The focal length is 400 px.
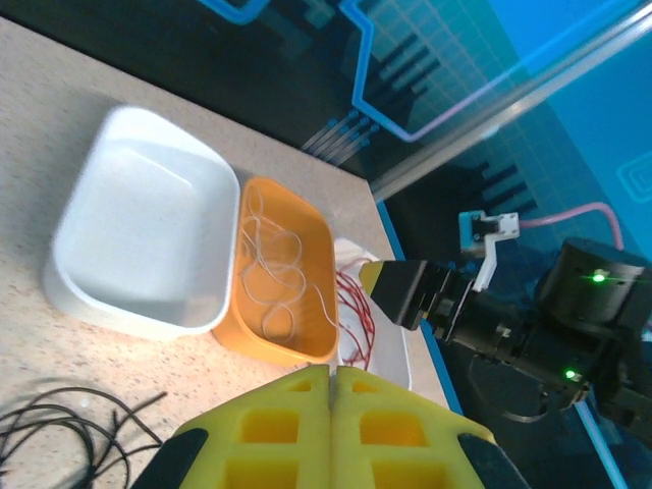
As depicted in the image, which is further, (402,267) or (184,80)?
(184,80)

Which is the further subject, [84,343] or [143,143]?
[143,143]

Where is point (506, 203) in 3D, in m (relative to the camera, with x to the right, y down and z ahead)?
(0.375, -0.084, 0.819)

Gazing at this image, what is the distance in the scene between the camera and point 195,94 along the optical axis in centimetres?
60.5

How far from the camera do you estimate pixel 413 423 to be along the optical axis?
0.069 m

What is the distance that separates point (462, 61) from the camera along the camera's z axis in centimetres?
70.1

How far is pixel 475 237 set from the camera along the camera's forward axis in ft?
1.197

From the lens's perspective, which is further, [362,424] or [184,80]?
[184,80]

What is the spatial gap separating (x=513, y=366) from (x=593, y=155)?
1.906 feet

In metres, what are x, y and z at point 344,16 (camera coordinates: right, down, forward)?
(0.027, -0.323, 0.560)

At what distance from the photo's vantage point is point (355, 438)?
0.061 metres

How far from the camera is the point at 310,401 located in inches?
2.86

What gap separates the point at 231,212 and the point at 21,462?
0.290 m

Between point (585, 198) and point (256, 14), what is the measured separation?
2.131 ft

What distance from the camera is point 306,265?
23.73 inches

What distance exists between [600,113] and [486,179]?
0.756ft

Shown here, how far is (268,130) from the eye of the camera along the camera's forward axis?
72.4cm

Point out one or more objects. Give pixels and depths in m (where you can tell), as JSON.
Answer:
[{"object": "white cable", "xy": [286, 267]}, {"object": "white tray", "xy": [143, 234], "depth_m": 0.435}, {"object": "red cable", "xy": [360, 306]}]
